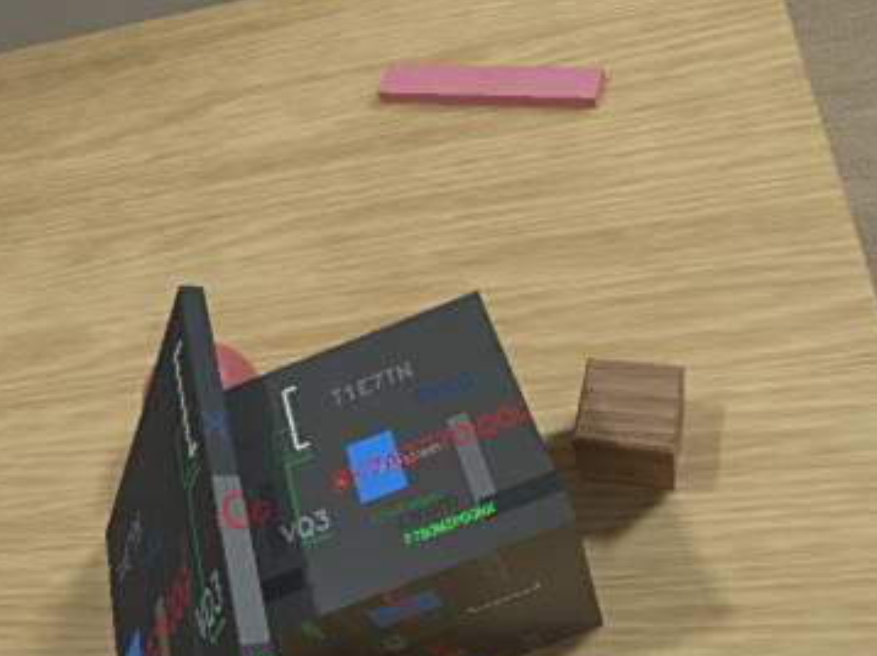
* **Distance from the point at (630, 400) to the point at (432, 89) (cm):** 24.9 cm
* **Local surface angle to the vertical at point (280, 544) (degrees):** 90 degrees
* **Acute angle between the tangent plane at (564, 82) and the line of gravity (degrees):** 90 degrees
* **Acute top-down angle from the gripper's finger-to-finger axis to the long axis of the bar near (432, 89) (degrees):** 18 degrees
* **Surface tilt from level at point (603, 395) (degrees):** 0 degrees
